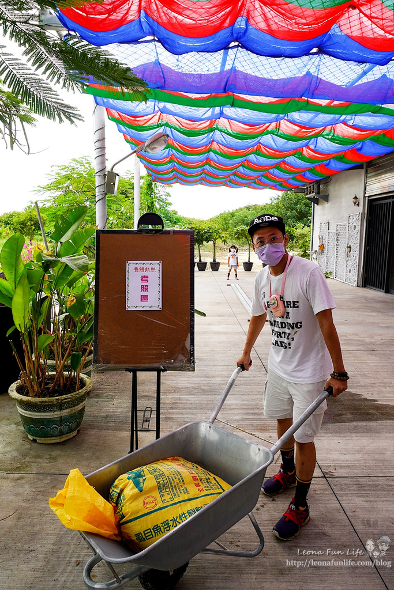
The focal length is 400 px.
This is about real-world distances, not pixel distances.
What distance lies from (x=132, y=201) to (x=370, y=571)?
13793 millimetres

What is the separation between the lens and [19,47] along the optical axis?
112 cm

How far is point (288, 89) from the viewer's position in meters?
4.95

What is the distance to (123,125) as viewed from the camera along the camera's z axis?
7531 millimetres

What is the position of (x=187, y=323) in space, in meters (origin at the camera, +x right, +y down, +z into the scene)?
(-0.06, 0.19, 2.61)

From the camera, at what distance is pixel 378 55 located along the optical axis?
379 cm

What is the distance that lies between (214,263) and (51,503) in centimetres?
1871

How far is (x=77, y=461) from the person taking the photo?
2.95 m

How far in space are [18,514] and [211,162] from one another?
1016cm

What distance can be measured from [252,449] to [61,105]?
166cm

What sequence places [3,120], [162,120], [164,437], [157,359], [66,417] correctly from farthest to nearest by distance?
1. [162,120]
2. [66,417]
3. [157,359]
4. [164,437]
5. [3,120]

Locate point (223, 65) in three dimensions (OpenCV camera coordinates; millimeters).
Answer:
(308, -2667, 4629)

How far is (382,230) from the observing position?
39.6 ft

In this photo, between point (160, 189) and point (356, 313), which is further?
point (160, 189)

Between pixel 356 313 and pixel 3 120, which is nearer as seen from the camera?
pixel 3 120

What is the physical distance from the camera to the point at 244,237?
2122 cm

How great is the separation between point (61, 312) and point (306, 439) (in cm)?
233

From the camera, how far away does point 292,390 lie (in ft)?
7.63

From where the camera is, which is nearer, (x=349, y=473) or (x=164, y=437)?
(x=164, y=437)

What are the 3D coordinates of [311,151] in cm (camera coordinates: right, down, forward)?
(268, -335, 932)

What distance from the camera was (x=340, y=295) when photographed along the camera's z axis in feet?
37.7

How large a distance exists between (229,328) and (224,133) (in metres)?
3.87

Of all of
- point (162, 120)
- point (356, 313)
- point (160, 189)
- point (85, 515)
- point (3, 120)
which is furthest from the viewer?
point (160, 189)
